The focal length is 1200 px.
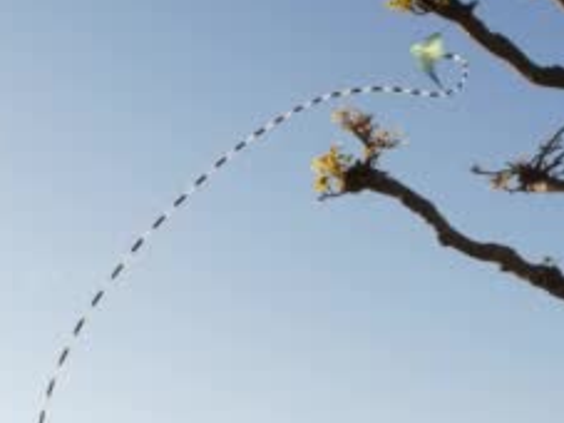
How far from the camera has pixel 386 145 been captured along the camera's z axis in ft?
48.0

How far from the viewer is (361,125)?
14780 mm

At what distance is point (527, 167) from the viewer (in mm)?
14258

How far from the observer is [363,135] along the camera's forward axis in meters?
14.7
